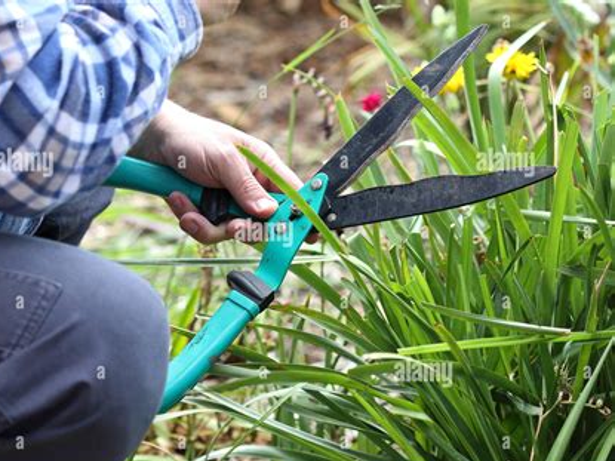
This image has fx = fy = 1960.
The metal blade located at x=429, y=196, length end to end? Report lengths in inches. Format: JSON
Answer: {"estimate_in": 7.9}
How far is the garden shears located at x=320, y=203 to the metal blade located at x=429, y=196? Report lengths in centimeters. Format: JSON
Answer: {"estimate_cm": 9.6}
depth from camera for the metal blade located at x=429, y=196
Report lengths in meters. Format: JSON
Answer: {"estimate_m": 1.678}
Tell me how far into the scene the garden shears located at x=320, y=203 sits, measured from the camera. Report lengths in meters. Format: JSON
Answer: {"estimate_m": 1.703}
